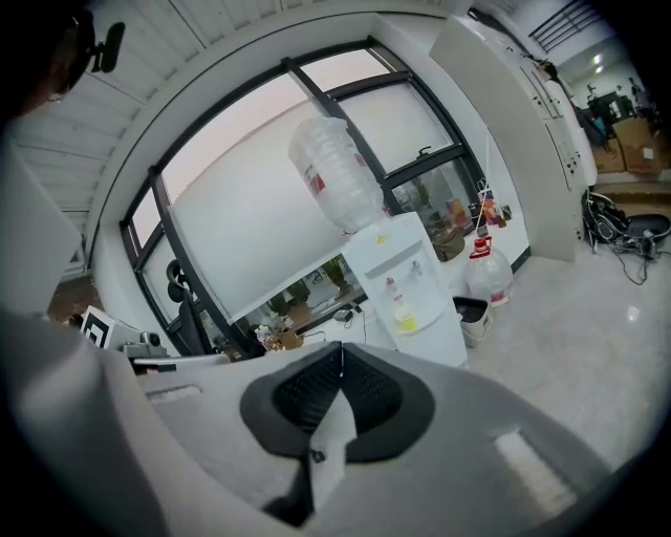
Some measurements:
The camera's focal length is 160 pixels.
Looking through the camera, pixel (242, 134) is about 99.9cm away.
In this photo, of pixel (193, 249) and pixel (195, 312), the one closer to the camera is pixel (195, 312).
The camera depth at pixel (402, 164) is 106.9cm.
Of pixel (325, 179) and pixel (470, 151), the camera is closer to pixel (325, 179).
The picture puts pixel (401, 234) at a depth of 51.9cm.
